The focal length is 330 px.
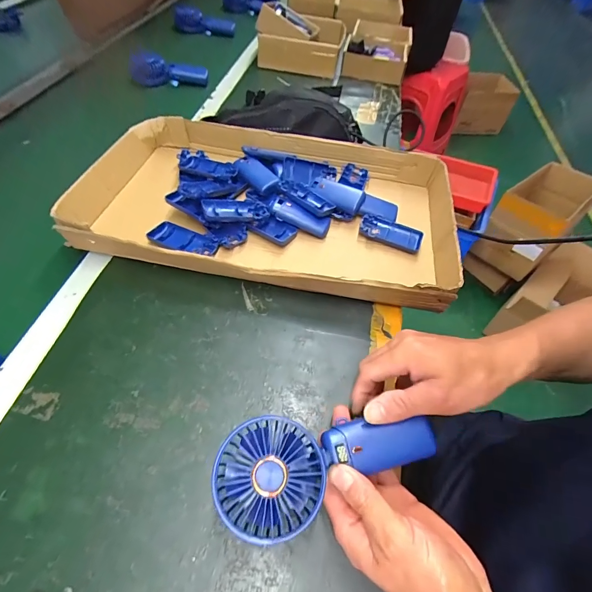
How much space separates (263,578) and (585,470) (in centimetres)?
26.5

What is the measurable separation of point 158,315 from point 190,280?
0.205 ft

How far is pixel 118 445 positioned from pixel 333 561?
0.732 ft

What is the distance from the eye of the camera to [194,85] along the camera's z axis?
836mm

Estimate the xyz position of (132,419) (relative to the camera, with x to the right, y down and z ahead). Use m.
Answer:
(-0.166, 0.125, 0.339)

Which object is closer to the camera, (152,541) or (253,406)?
(152,541)

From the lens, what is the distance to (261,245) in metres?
0.485

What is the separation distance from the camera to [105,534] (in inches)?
11.26

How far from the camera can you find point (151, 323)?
0.404 m

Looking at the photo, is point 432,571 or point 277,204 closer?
point 432,571

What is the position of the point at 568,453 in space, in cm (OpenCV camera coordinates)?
(23.0, 13.3, 28.3)

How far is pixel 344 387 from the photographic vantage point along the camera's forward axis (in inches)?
14.57

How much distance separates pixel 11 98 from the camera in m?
0.686

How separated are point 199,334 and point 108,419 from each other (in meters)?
0.124

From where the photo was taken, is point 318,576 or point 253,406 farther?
point 253,406

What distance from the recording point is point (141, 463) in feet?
1.046

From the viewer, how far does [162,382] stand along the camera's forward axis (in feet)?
1.194

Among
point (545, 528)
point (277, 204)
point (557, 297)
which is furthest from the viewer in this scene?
point (557, 297)

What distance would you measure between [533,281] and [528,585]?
1.283 meters

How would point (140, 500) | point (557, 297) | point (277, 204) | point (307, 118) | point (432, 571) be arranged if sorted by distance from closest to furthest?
point (432, 571) → point (140, 500) → point (277, 204) → point (307, 118) → point (557, 297)

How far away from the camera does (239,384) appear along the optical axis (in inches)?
14.37

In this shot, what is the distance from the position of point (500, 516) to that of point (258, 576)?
0.222 m

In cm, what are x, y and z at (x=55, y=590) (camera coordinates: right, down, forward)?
(-19.0, 23.3, 26.4)
